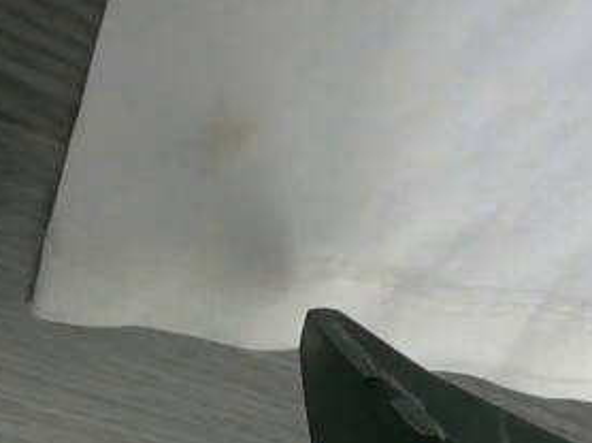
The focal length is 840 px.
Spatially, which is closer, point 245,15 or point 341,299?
point 245,15

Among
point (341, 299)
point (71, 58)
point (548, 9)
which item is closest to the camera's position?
point (71, 58)

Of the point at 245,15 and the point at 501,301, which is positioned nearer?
the point at 245,15

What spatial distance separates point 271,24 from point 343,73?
17mm

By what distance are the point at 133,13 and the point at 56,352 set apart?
69 millimetres

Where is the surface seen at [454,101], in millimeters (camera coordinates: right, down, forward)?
(28, -22, 158)

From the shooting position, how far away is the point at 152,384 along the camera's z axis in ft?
0.56

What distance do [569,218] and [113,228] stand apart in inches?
3.71

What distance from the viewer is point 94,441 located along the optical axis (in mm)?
175

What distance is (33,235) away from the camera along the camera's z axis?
145 millimetres

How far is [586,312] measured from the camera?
0.20 metres

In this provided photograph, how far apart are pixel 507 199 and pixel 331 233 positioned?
3.7 cm

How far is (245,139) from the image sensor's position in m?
0.15

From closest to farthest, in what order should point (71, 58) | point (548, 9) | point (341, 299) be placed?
point (71, 58)
point (548, 9)
point (341, 299)

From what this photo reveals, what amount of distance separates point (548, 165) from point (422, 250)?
29 mm

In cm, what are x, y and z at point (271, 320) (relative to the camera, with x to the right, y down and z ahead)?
(-0.5, 2.0, 17.2)

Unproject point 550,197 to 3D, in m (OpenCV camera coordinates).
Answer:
(0.050, -0.005, 0.178)

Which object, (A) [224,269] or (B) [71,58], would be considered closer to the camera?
(B) [71,58]

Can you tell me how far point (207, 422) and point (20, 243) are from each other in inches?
2.45

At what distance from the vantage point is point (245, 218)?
0.16 m

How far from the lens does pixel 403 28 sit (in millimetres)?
147

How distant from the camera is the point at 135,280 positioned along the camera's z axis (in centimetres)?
15.6

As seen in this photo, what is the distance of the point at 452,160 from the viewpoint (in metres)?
0.17
